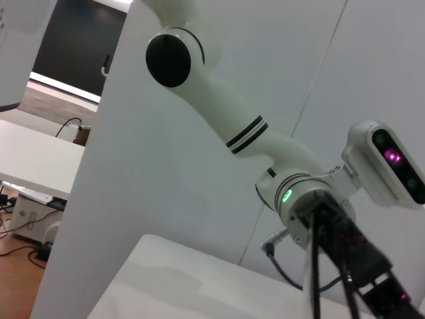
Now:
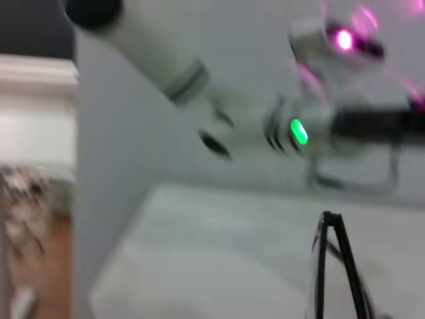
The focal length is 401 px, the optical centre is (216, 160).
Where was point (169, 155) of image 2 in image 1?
[159, 186]
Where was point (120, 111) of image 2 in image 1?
[127, 134]
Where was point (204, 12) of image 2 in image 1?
[227, 71]
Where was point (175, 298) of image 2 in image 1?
out of view
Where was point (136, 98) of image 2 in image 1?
[145, 127]
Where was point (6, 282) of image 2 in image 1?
out of view
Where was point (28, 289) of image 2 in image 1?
out of view
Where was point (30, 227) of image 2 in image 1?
out of view
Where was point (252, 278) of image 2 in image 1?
out of view
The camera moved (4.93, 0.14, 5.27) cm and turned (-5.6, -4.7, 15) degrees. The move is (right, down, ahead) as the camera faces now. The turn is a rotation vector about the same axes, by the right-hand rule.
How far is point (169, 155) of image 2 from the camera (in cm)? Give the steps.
Same point in image 1: (159, 186)
Lens distortion: small
With the camera's turn undone = (159, 186) rotated by (5.6, 4.7, -15) degrees = (196, 157)
Disparity in x = 196 − 169 = 27 px
Pixels from centre = 196 − 216 = -20 px
Depth = (focal length × move right − pixels from centre × move ahead) / disparity = (401 × 4.93 − (-20) × 5.27) / 27 = (1976.93 − (-105.4)) / 27 = 2082.33 / 27 = 77.1 cm
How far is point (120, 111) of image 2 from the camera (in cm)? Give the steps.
Same point in image 1: (127, 134)
Lens distortion: small
With the camera's turn undone = (127, 134) rotated by (5.6, 4.7, -15) degrees = (151, 115)
Disparity in x = 151 − 120 = 31 px
Pixels from centre = 151 − 216 = -65 px
Depth = (focal length × move right − pixels from centre × move ahead) / disparity = (401 × 4.93 − (-65) × 5.27) / 31 = (1976.93 − (-342.55)) / 31 = 2319.48 / 31 = 74.8 cm
